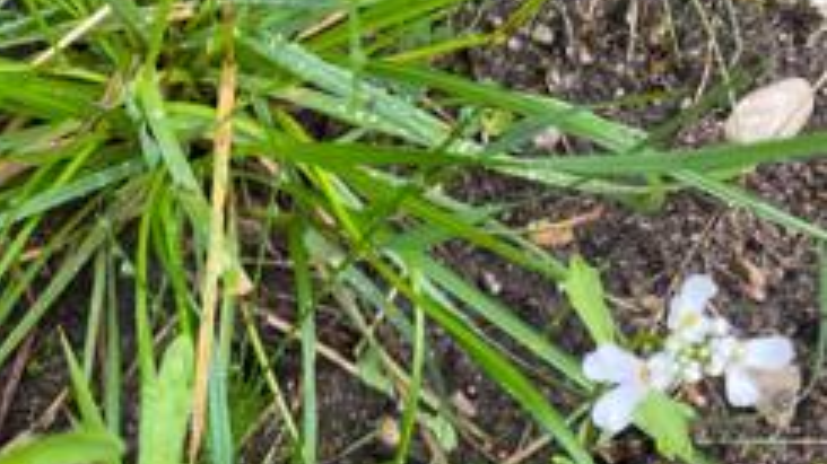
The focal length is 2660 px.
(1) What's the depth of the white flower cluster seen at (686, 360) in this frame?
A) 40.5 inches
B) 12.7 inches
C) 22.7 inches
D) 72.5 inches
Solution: B
